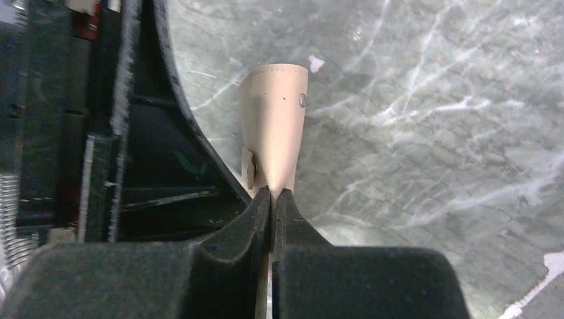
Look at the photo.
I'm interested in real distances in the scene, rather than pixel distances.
Input: How far is pixel (231,84) from pixel (95,232)?
Output: roughly 0.160 meters
Input: Pixel (372,109) farther than pixel (161,164) by?
Output: roughly 0.068 meters
Input: Please estimate how far pixel (161,164) lies from pixel (245,128).
Output: roughly 0.051 meters
Input: Order pixel (390,185) and pixel (231,84) by distance to the camera: which is closest?
Output: pixel (390,185)
Input: Quick one: pixel (95,232) or pixel (245,128), which is farther out from the camera?
Output: pixel (245,128)
Input: How much is the distance from pixel (533,285) to pixel (372,109)?
Output: roughly 0.129 meters
Input: Checking: how far is pixel (533,285) from my camera right now?
Output: roughly 0.151 meters
